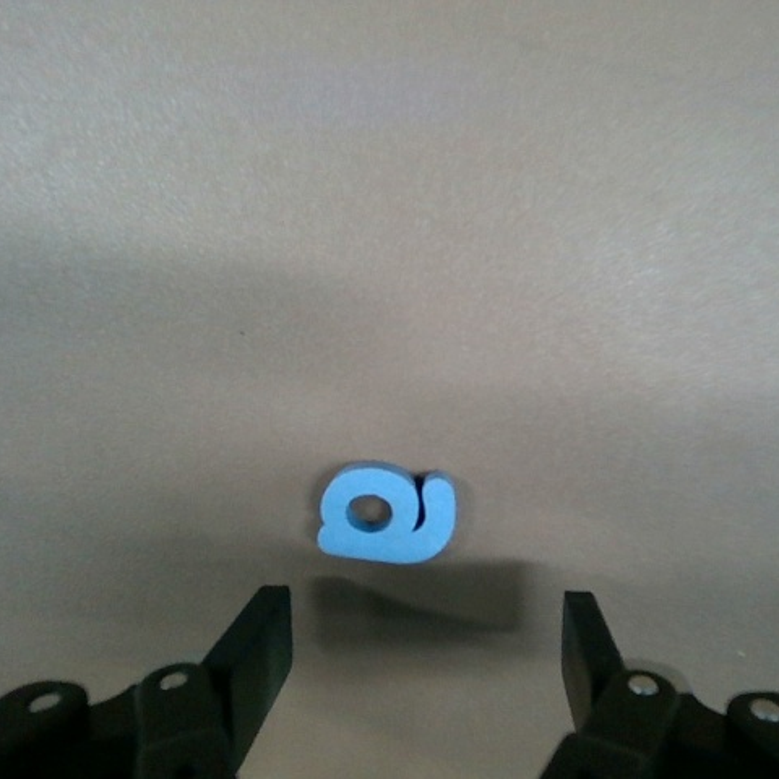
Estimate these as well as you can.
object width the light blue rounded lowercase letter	3 centimetres
